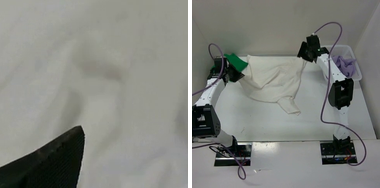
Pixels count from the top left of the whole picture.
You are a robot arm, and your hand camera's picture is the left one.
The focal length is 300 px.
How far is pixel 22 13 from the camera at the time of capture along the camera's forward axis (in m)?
0.42

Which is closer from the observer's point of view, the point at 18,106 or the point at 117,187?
the point at 117,187

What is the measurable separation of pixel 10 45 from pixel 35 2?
7.0cm

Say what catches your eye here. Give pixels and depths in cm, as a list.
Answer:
- cloth (130, 66): 33.8 cm

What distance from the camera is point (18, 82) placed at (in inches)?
17.09

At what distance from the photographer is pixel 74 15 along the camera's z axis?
14.72 inches

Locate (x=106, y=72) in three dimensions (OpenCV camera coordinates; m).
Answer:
(0.016, -0.025, 0.356)

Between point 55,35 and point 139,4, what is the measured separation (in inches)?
4.66

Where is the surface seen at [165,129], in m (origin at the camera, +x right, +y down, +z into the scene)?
(0.077, 0.038, 0.321)

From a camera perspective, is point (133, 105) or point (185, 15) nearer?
point (185, 15)

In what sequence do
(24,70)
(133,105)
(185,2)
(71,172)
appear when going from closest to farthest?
(71,172)
(185,2)
(133,105)
(24,70)

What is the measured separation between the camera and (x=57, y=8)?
15.23 inches

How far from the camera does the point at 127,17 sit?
33.5 centimetres

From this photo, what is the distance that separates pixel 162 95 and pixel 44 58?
16.7 centimetres

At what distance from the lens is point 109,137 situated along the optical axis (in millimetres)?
361

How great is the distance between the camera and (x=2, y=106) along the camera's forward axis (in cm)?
45.4

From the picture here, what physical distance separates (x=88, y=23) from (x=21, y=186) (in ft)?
0.97

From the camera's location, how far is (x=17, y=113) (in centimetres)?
44.0
